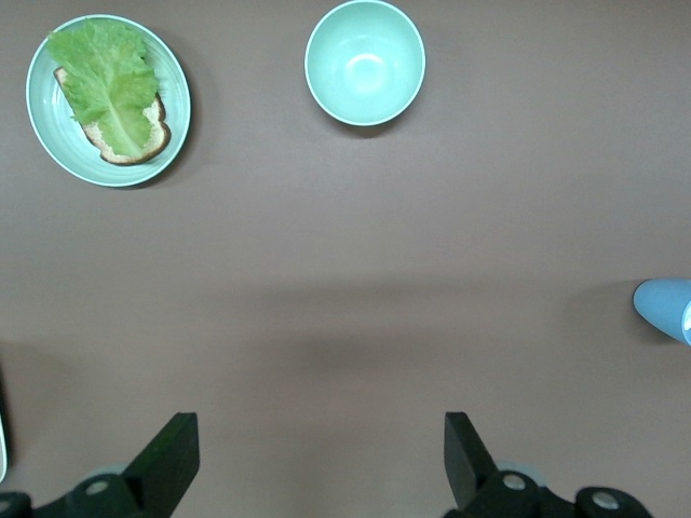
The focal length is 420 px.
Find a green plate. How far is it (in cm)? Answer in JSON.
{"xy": [61, 135], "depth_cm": 52.2}
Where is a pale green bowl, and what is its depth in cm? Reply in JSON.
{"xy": [365, 49], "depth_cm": 49.9}
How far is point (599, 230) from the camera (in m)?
0.542
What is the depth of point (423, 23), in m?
0.506
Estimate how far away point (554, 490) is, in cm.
60.3
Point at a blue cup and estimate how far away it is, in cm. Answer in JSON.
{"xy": [661, 299], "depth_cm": 50.0}
